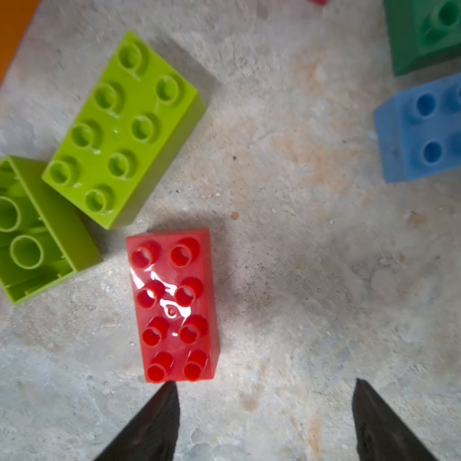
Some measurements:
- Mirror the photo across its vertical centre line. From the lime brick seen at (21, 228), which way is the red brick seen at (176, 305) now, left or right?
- Left.
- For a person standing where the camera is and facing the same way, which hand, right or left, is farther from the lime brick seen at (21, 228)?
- Right.
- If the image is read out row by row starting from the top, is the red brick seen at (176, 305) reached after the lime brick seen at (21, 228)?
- Yes.
